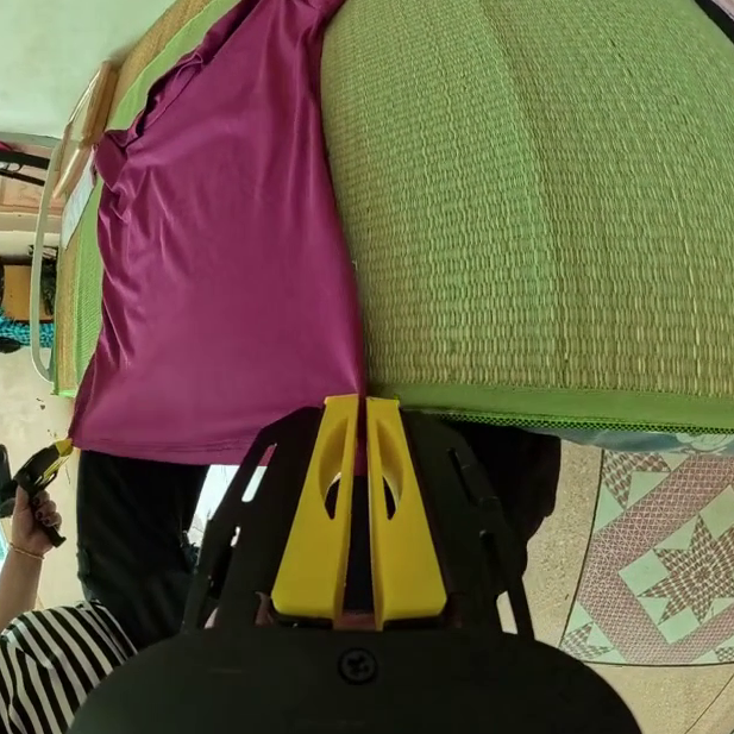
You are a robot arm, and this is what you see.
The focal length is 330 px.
Tell me how far into the scene the mat located at (595, 186) sits, measured from the camera. In cm, please. Roughly is fine.
Its depth is about 16 centimetres.
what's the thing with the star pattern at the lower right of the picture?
it's a patterned mat or rug lying on the floor.
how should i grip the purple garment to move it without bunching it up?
pinch it by the two corners of its hem and lift both sides together so it stays flat.
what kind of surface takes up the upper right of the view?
it's a green woven straw-like mat with a green fabric border.
